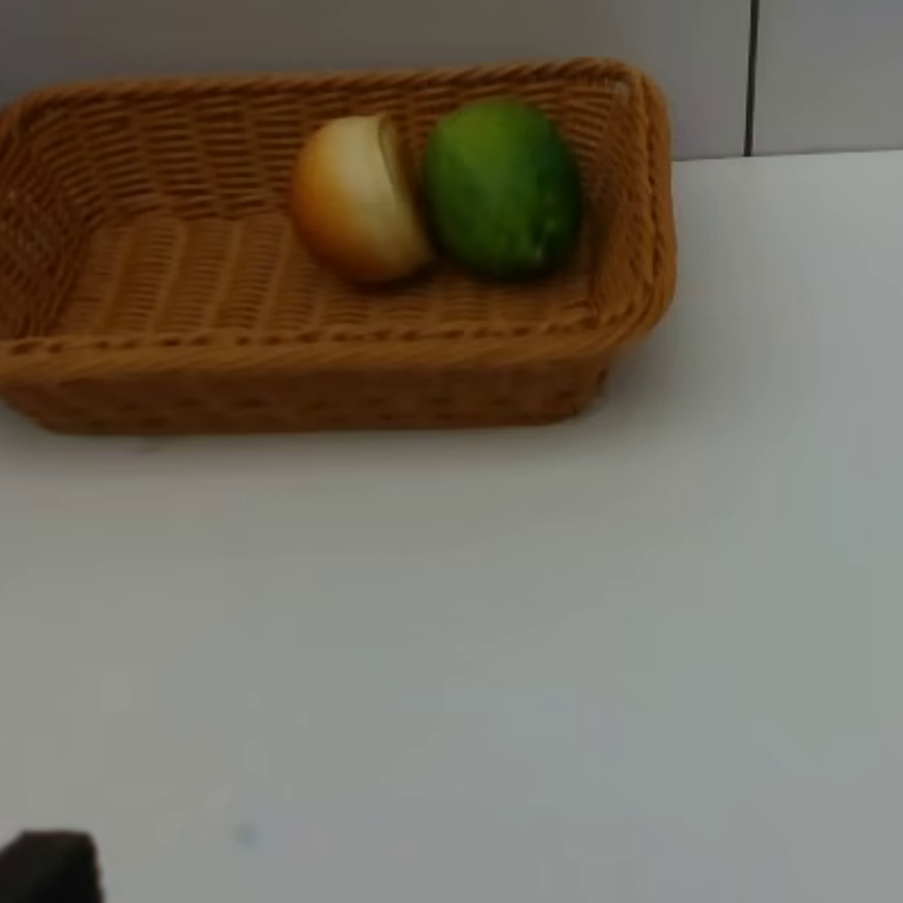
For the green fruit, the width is 6.1 cm.
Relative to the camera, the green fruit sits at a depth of 52.1 cm.
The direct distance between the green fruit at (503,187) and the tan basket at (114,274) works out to 17.9 cm.
